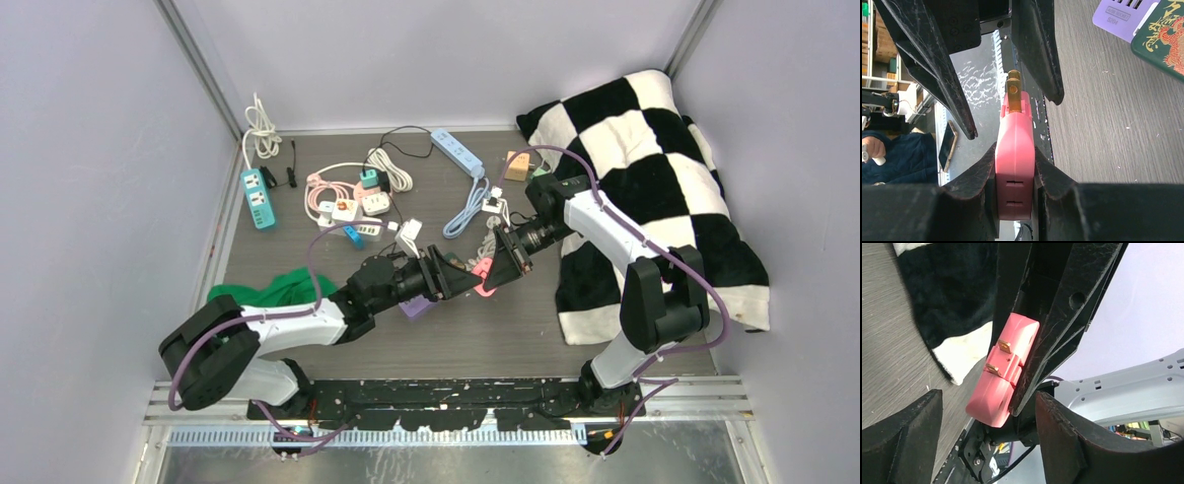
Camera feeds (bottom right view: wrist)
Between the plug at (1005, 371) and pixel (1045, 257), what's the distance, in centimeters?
7.8 cm
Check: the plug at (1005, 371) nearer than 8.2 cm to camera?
Nope
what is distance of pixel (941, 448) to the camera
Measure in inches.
13.9 in
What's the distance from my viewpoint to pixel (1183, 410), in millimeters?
354 mm
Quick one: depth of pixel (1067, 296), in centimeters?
14.8 cm
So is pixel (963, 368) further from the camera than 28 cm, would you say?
Yep
